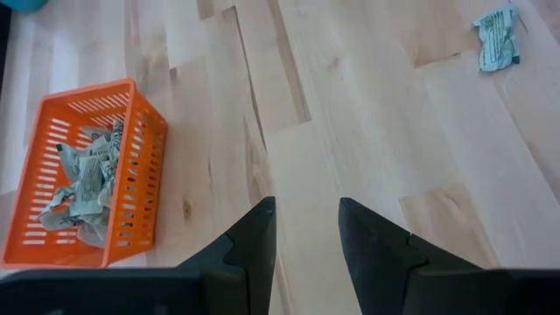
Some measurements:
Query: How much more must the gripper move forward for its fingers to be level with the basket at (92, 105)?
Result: 0.170 m
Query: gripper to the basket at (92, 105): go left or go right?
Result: left
